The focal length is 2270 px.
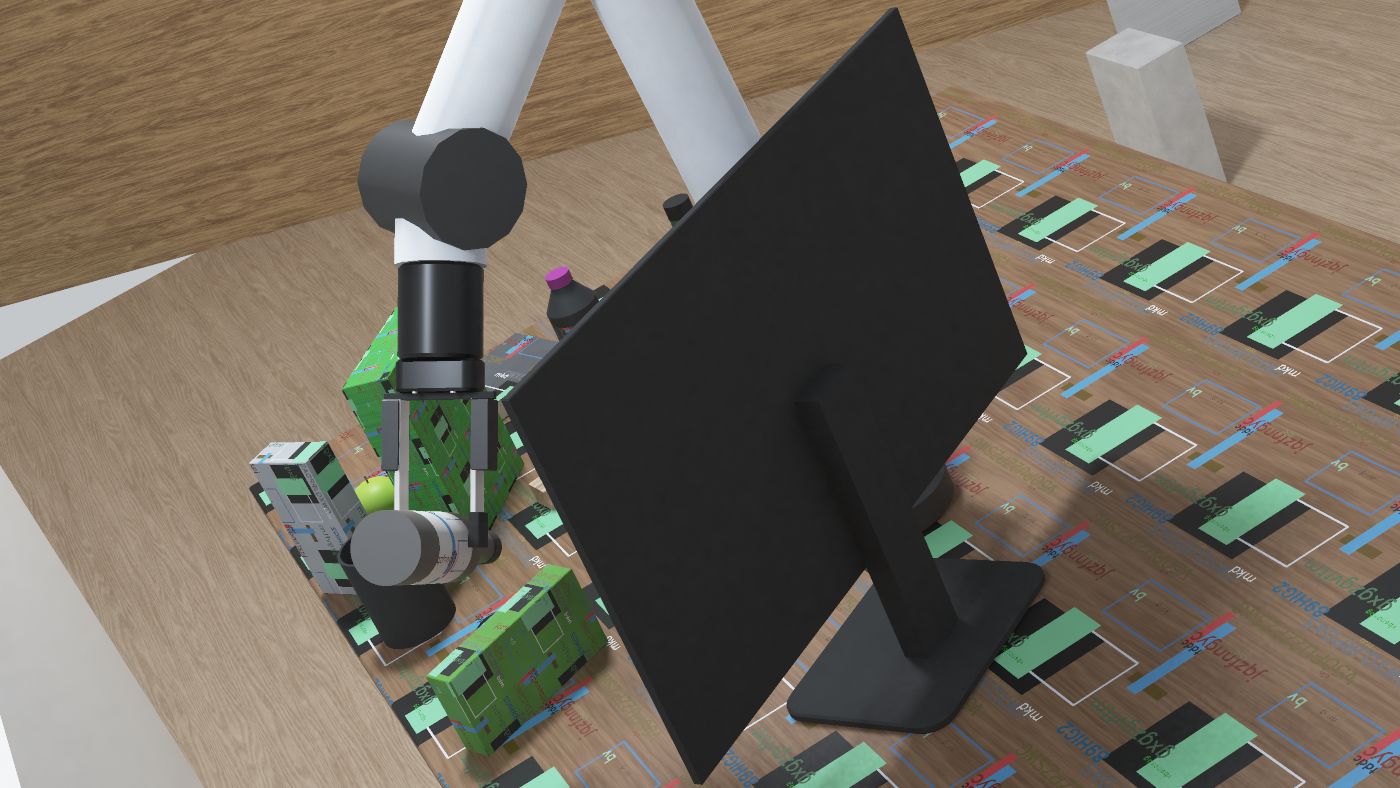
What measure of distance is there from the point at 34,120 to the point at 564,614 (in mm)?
4942

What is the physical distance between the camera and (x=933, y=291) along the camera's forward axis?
1998 mm

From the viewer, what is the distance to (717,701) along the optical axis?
1.761 meters

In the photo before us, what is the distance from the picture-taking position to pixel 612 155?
19.967 ft

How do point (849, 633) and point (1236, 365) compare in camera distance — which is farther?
point (1236, 365)

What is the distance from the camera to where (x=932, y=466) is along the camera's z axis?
78.51 inches

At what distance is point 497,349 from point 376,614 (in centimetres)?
58.2

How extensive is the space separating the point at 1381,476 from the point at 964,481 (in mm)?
411

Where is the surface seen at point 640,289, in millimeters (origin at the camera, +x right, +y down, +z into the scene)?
(-45, -78, 1696)

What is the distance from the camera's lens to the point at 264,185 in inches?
258.32

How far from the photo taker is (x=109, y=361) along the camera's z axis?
20.487 feet

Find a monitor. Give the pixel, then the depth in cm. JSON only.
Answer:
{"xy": [791, 423], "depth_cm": 183.7}

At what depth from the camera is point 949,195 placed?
2.019 meters

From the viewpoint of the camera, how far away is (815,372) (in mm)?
1863

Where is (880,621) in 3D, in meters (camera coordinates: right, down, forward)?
(0.161, 0.202, 2.017)

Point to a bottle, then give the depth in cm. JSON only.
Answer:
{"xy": [417, 548], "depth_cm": 178.0}

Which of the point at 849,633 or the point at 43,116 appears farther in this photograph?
the point at 43,116

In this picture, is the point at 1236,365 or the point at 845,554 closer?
the point at 845,554

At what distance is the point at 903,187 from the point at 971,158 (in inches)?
34.26
